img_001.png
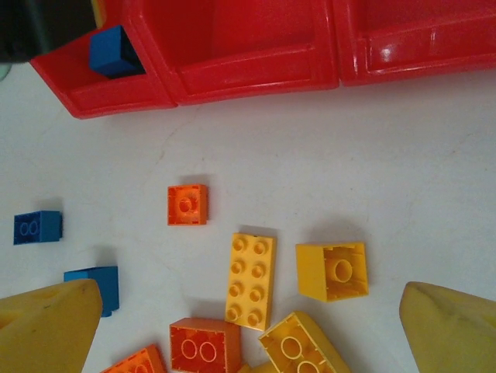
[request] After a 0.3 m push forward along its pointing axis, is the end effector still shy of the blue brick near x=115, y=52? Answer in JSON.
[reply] {"result": false}
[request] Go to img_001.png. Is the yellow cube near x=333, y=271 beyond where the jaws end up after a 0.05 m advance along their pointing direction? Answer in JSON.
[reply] {"result": true}
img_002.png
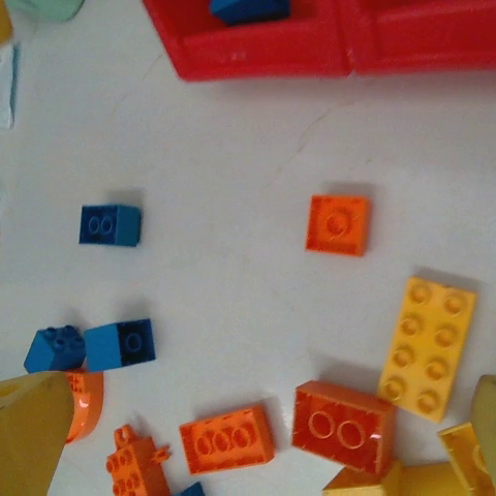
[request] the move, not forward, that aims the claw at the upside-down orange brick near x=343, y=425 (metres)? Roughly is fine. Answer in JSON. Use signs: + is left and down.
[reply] {"left_m": -0.04, "down_m": 0.10}
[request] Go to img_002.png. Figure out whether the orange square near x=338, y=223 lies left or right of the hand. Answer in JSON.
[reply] {"result": "right"}
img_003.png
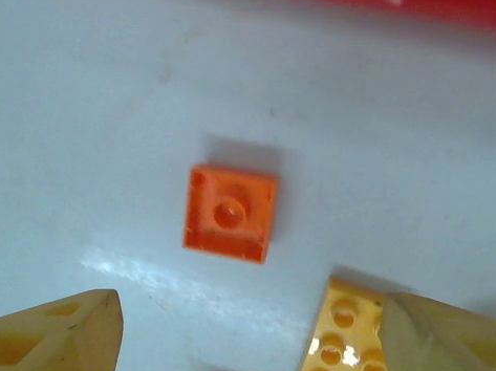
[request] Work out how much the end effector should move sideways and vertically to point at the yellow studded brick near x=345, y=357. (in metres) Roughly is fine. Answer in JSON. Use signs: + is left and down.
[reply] {"left_m": -0.04, "down_m": 0.06}
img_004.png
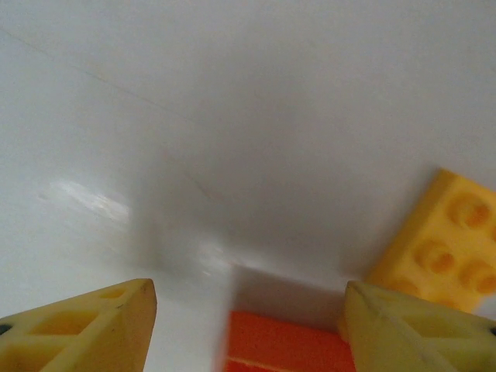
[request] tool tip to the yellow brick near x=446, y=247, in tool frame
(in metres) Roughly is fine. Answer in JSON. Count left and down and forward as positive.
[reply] {"left_m": -0.06, "down_m": -0.02, "forward_m": 0.00}
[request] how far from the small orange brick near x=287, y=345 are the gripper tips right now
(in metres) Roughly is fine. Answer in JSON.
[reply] {"result_m": 0.02}
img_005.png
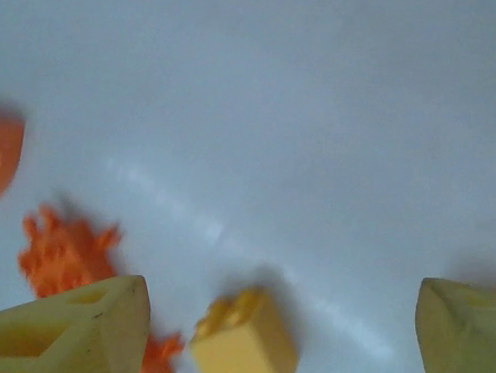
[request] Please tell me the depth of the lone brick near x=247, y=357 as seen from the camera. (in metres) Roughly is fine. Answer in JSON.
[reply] {"result_m": 0.18}
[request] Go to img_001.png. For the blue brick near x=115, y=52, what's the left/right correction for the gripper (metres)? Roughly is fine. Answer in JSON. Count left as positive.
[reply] {"left_m": 0.12}
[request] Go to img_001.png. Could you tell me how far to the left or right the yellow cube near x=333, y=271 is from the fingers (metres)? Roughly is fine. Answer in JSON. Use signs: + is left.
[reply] {"left_m": -0.05}
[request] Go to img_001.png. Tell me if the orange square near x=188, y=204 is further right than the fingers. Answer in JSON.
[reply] {"result": false}
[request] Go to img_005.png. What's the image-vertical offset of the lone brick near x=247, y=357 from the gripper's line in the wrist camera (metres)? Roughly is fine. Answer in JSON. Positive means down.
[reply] {"down_m": 0.09}
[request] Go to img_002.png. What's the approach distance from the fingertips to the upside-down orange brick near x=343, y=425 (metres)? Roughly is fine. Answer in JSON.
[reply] {"result_m": 0.07}
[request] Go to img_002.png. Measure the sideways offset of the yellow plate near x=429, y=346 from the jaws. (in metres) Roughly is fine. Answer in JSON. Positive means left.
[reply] {"left_m": -0.07}
